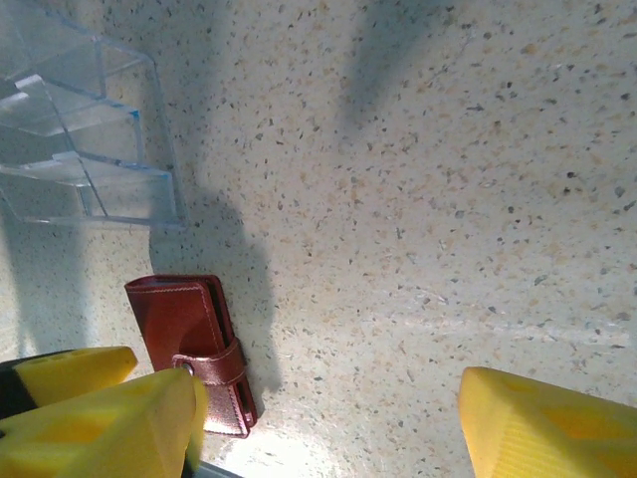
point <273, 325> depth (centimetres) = 22
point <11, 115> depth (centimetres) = 21
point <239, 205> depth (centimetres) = 20
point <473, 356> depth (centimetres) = 16
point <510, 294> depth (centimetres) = 15
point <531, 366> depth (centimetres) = 15
